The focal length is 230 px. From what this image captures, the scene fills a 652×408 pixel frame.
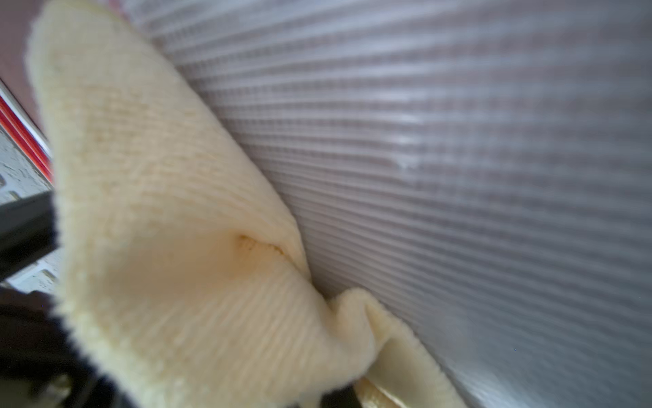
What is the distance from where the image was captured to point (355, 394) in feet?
0.236

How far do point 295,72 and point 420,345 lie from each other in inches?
3.68

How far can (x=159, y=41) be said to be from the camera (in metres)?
0.062

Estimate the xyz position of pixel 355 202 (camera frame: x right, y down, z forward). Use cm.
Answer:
(1.0, 0.0, 6.1)

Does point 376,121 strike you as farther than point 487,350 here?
No

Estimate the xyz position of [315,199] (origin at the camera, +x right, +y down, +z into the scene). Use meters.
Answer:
(0.000, 0.000, 0.068)

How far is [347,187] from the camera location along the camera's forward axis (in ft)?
0.194

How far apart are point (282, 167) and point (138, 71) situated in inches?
1.65

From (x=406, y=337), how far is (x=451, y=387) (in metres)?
0.027

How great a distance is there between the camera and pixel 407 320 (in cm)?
8.3

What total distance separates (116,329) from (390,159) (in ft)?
0.269

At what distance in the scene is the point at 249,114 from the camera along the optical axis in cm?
6.0

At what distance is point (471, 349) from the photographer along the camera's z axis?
0.072 metres

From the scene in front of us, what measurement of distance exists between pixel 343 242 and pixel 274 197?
0.086 feet

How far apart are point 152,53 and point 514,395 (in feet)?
0.462

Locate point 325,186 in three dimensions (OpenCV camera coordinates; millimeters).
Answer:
(2, -4, 63)

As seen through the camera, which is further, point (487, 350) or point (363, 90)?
point (487, 350)

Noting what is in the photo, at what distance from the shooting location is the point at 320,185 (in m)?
0.064

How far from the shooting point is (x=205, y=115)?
6.1cm

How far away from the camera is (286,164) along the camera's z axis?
6.5 cm
